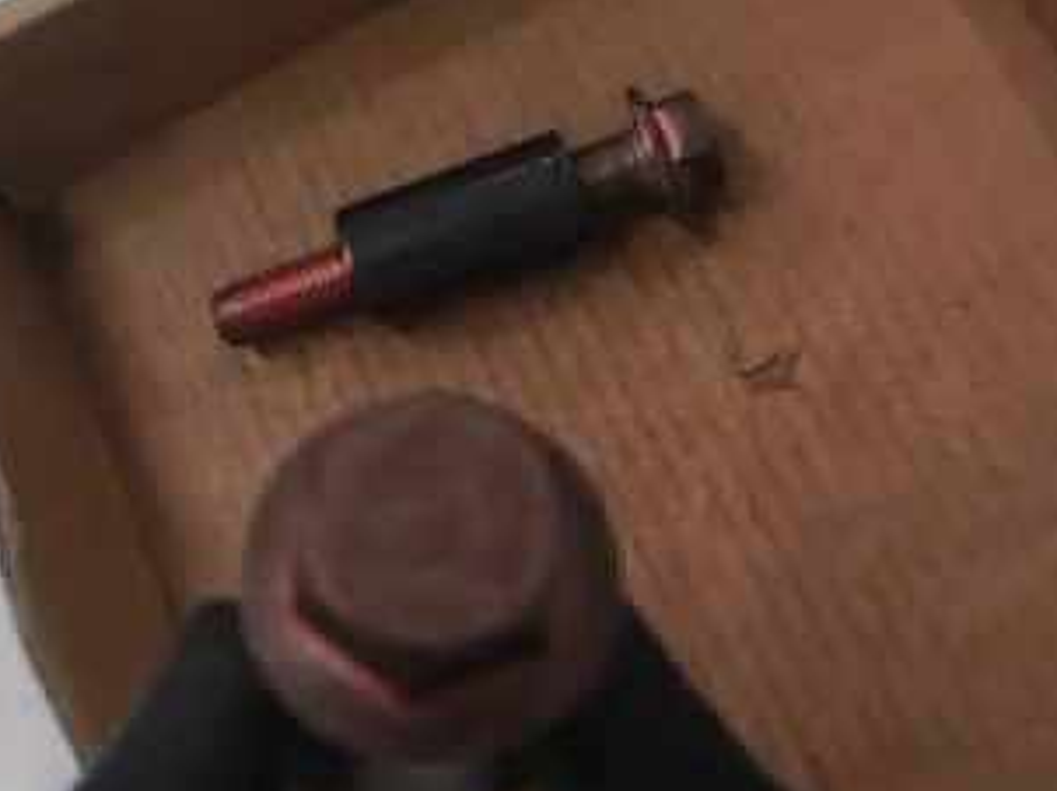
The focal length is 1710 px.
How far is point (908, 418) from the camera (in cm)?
23.4
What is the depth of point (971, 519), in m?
0.229
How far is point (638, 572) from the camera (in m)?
0.234
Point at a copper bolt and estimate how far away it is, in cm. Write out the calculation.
Position in the image: (435, 607)
Endpoints: (246, 577), (617, 577)
Apparent span = 617 - 246 = 371 px
True span ≈ 1.9 cm
Distance = focal length · true span / apparent span = 1710 · 1.9 / 371 = 8.8 cm
